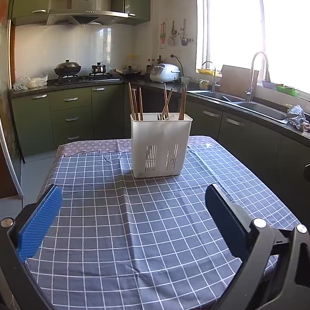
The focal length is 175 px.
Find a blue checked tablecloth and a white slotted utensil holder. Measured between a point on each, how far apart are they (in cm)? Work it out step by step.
Blue checked tablecloth: at (135, 224), depth ≈ 31.0 cm
White slotted utensil holder: at (160, 145), depth ≈ 41.2 cm
Gap across the image ≈ 16.2 cm
Depth gap = 41.2 − 31.0 = 10.2 cm
Total distance = √(gap across the image² + depth gap²) = √(16.2² + 10.2²) = 19.1 cm
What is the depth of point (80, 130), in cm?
193.5
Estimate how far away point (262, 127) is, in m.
0.748
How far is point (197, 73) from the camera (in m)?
1.703
